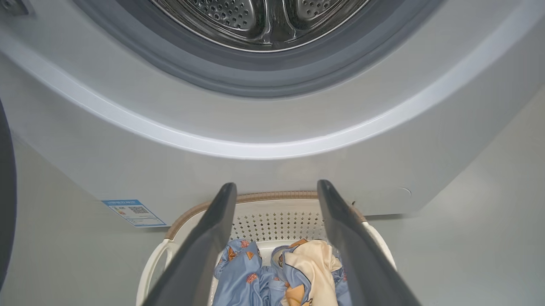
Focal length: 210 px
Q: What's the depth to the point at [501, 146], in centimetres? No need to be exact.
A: 57 centimetres
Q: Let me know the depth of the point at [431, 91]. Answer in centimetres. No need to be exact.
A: 21 centimetres
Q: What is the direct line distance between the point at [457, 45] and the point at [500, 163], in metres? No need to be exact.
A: 0.58 metres
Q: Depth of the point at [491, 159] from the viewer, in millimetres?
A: 543 millimetres
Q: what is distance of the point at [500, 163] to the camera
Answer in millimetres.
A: 533 millimetres
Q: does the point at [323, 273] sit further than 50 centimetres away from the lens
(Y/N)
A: N
